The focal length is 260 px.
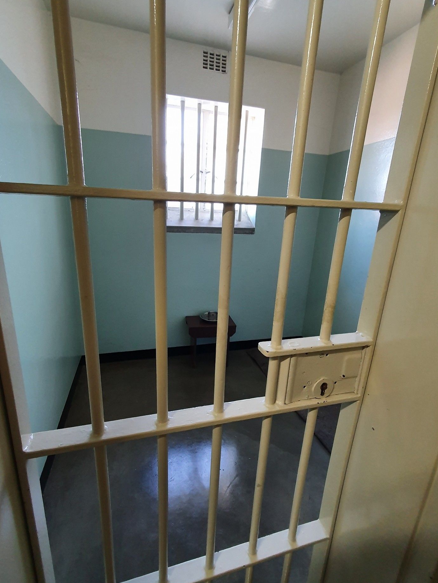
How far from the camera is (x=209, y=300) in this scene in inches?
112

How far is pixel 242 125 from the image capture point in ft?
8.65

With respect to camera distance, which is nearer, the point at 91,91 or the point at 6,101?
the point at 6,101

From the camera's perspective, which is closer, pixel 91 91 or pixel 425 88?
pixel 425 88

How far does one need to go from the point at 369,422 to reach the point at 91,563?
143 cm

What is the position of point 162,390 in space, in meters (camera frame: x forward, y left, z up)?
(0.54, 0.12, -0.20)

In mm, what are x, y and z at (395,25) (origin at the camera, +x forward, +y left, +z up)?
(1848, -1262, 1916)

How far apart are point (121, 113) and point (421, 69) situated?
2.27 meters

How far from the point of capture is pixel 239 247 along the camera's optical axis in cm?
270

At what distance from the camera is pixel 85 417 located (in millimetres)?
2019

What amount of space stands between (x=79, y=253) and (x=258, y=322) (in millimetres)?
2767

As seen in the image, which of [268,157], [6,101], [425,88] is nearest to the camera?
[425,88]

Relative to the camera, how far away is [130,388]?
2.37 meters

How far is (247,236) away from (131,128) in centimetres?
144

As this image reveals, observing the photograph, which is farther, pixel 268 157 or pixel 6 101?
pixel 268 157

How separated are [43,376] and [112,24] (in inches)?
101

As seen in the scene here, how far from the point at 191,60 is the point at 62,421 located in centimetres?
306

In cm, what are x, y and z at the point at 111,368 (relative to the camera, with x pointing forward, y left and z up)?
(261, 107, -76)

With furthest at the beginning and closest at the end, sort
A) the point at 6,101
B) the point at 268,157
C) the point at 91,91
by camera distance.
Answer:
the point at 268,157 → the point at 91,91 → the point at 6,101

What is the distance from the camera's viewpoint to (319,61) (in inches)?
91.9

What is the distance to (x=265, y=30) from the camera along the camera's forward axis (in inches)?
77.1

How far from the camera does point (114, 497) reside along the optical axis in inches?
59.0

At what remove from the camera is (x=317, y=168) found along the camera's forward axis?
9.08 feet
